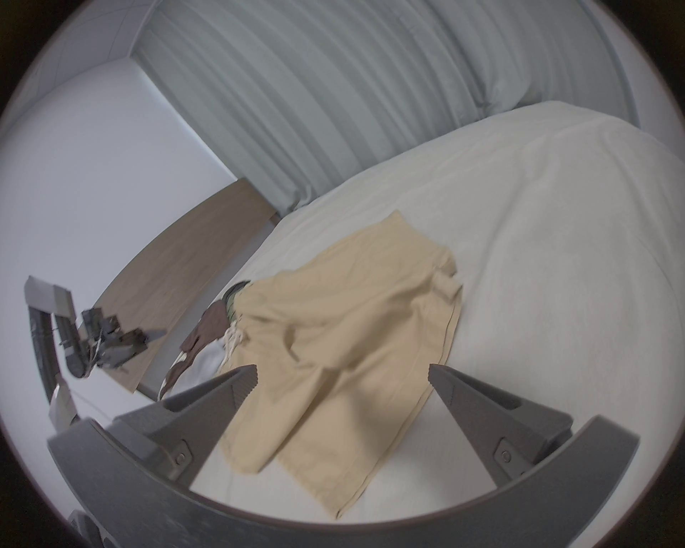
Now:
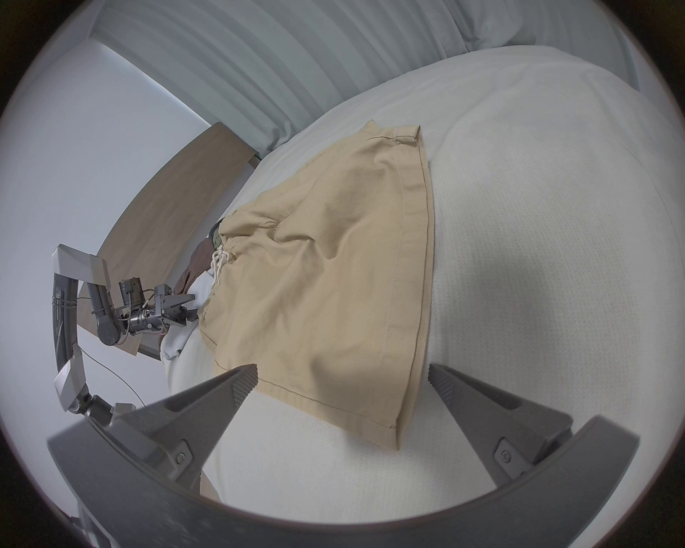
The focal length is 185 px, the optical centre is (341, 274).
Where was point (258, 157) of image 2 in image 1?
[279, 216]
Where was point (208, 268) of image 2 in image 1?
[219, 337]
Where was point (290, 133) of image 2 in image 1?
[310, 196]
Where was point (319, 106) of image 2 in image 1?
[340, 174]
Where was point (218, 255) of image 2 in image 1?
[231, 334]
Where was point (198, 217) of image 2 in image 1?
[214, 269]
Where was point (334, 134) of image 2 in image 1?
[355, 214]
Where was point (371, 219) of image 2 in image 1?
[401, 365]
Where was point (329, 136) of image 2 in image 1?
[351, 216]
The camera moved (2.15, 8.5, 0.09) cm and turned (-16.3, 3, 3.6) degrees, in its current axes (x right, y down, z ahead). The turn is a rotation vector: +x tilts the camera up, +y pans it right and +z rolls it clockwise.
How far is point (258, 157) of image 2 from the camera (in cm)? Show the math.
Match in image 1: (279, 216)
Lens distortion: too large to triangulate
Depth by eye ≈ 121.2 cm
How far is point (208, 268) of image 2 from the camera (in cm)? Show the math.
Match in image 1: (219, 337)
Lens distortion: too large to triangulate
Depth by eye ≈ 44.8 cm
